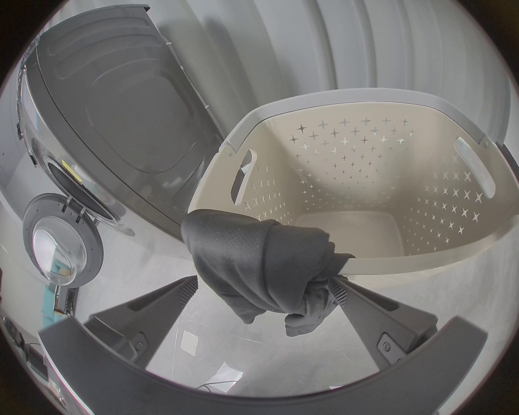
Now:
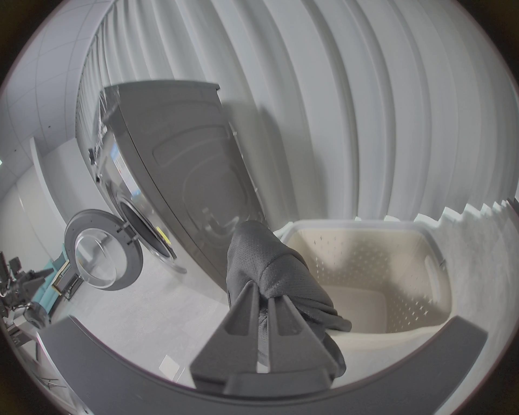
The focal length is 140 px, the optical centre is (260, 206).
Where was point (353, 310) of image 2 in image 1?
[358, 239]
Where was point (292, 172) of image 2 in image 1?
[252, 81]
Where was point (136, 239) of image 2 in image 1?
[84, 213]
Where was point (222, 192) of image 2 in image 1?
[150, 101]
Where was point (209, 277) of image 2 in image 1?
[146, 221]
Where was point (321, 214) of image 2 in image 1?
hidden
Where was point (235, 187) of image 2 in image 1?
[172, 98]
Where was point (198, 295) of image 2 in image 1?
[171, 260]
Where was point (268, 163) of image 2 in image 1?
[221, 81]
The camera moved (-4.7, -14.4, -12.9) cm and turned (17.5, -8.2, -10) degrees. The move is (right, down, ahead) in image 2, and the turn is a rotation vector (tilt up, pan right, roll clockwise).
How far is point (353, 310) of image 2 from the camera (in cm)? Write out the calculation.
Same point in image 1: (358, 239)
Lens distortion: too large to triangulate
Depth ≈ 39.0 cm
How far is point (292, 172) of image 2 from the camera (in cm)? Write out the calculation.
Same point in image 1: (252, 81)
Lens distortion: too large to triangulate
Depth ≈ 64.5 cm
